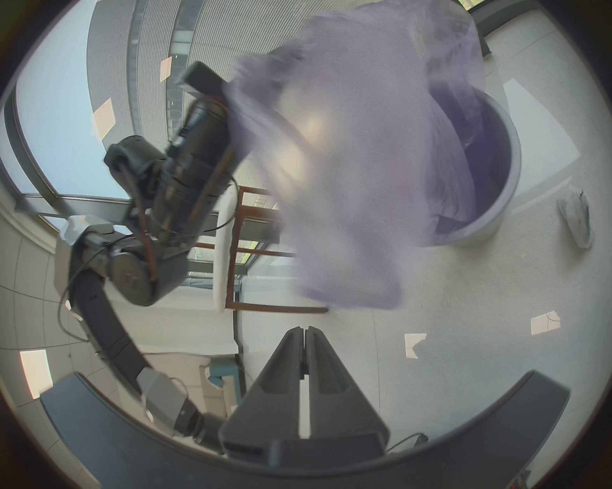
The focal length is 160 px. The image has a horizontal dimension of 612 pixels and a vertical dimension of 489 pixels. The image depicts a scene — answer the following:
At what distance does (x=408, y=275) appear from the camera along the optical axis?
38.6cm

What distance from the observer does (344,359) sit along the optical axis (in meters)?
0.55

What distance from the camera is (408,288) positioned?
1.249ft

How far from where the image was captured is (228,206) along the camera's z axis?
38.3 cm
